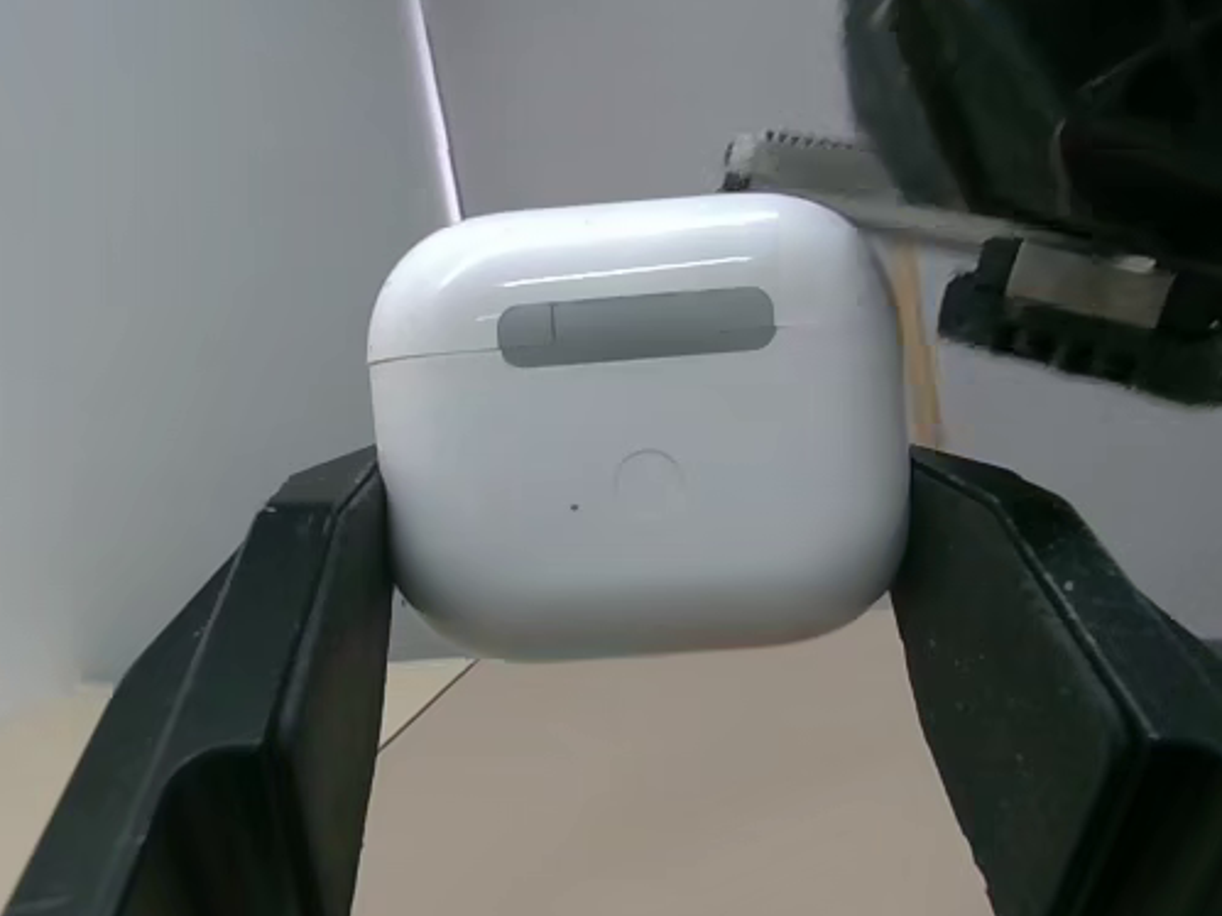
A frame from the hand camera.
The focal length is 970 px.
- range to the white case (inches): 3
- gripper opening for the white case (inches): 2
